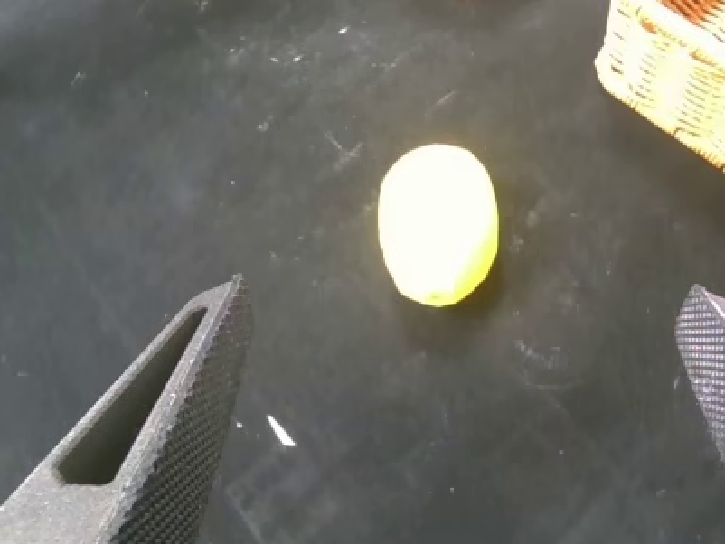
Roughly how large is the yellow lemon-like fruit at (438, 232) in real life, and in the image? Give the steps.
Actual size ≈ 8.3 cm
Endpoints: (438, 145), (438, 306)
Apparent size = 306 - 145 = 161 px
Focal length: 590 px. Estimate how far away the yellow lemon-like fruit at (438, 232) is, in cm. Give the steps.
Distance = focal length * actual size / apparent size = 590 * 8.3 / 161 = 30.4 cm
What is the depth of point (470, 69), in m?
0.359
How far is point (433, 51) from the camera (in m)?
0.369
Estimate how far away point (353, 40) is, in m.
0.384
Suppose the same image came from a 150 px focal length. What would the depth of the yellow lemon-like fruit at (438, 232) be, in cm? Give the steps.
Distance = focal length * actual size / apparent size = 150 * 8.3 / 161 = 7.7 cm
